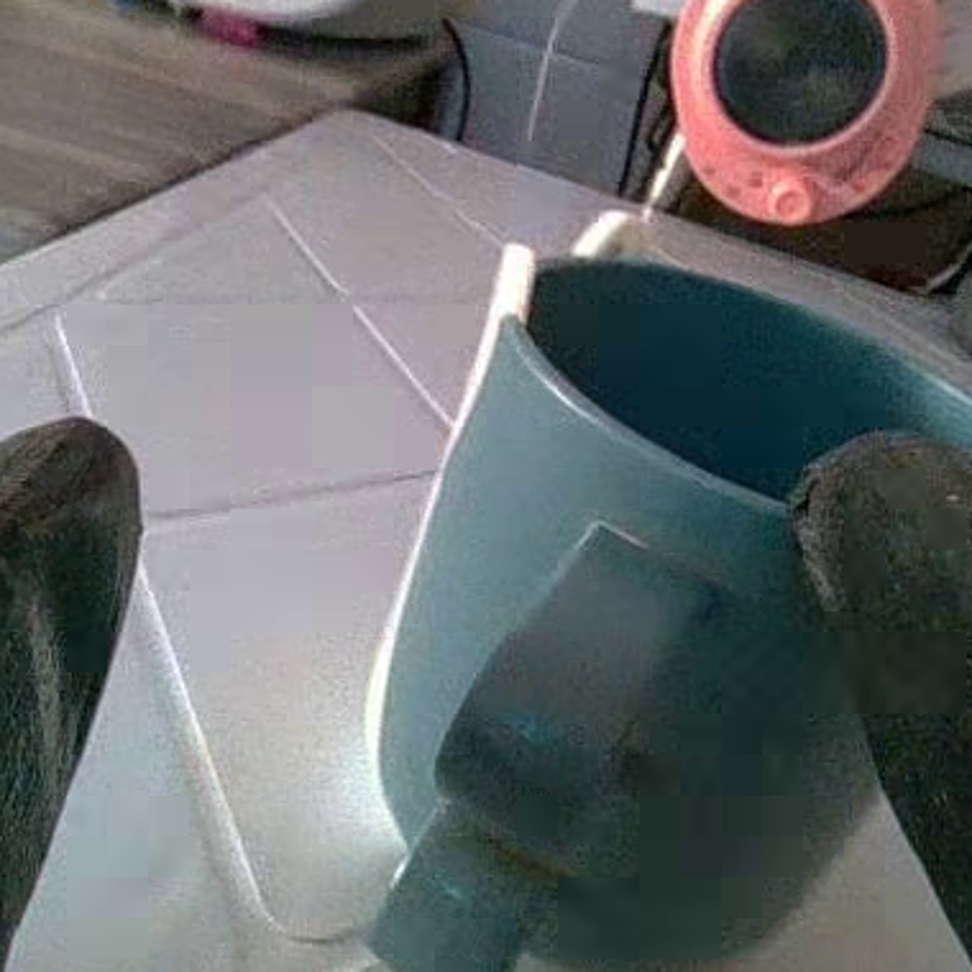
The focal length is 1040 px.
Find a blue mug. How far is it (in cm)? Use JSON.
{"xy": [579, 748], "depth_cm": 10.0}
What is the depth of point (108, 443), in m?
0.096
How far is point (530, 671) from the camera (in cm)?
10.5
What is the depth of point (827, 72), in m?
0.506
